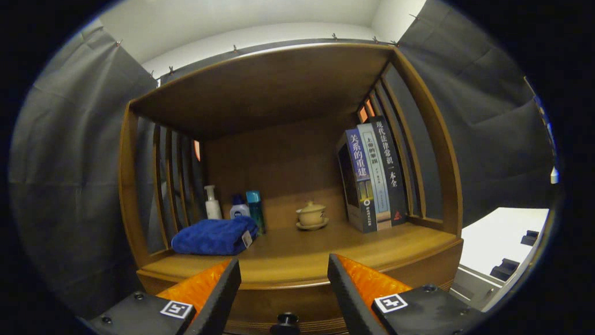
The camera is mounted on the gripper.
### the camera and pixel x=263, y=155 less than 45 cm apart? (Y/N)
N

### Along the viewing direction, how far away is pixel x=273, y=161? Report lengths in cm.
67.8 cm

### Depth-wise, pixel x=246, y=65 or pixel x=269, y=142: which comes first?
pixel x=246, y=65

### Measure the straight-line distance from pixel x=269, y=142 to pixel x=320, y=59. Report lengths in cm.
42.0 cm

